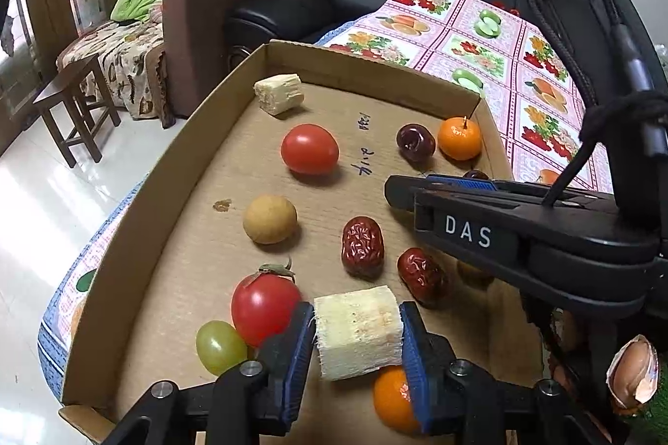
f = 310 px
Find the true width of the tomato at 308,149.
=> About 35 millimeters, judging by the image.
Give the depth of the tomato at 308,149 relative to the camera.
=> Around 172 millimeters.
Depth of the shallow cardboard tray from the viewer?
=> Its depth is about 147 millimeters.
